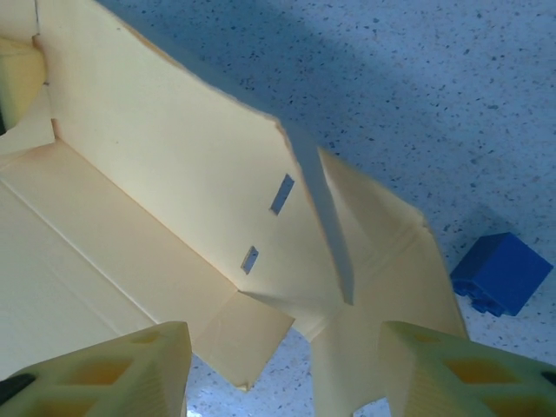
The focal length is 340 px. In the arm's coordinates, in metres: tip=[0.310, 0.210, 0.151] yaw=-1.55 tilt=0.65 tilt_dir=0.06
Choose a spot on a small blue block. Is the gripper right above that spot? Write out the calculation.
Small blue block: pixel (502, 274)
Where the gripper would land: (288, 312)
Offset right in the picture ~ 0.124 m
Offset up in the picture ~ 0.016 m
Picture right, in the arm's axes = (cos(yaw), sin(yaw)) = (cos(-1.55), sin(-1.55)) = (0.021, -1.000)
Picture up, in the arm's axes = (-sin(yaw), cos(yaw)) = (1.000, 0.021)
Move = offset right * picture right + offset up * picture up = 0.124 * (0.021, -1.000) + 0.016 * (1.000, 0.021) = (0.019, -0.124) m
Target = tip + move = (0.310, 0.210) + (0.019, -0.124) = (0.329, 0.086) m
Distance to move = sqrt(0.019**2 + (-0.124)**2) = 0.125 m
Lined up (within 0.02 m)? 0.125 >= 0.02, so no
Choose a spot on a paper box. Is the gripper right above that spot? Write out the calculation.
Paper box: pixel (174, 174)
Where the gripper would land: (288, 312)
Offset right in the picture ~ -0.051 m
Offset up in the picture ~ 0.063 m
Picture right, in the arm's axes = (cos(yaw), sin(yaw)) = (cos(-1.55), sin(-1.55)) = (0.021, -1.000)
Picture up, in the arm's axes = (-sin(yaw), cos(yaw)) = (1.000, 0.021)
Move = offset right * picture right + offset up * picture up = -0.051 * (0.021, -1.000) + 0.063 * (1.000, 0.021) = (0.062, 0.052) m
Target = tip + move = (0.310, 0.210) + (0.062, 0.052) = (0.372, 0.262) m
Distance to move = sqrt(0.062**2 + 0.052**2) = 0.081 m
Lined up (within 0.02 m)? 0.081 >= 0.02, so no
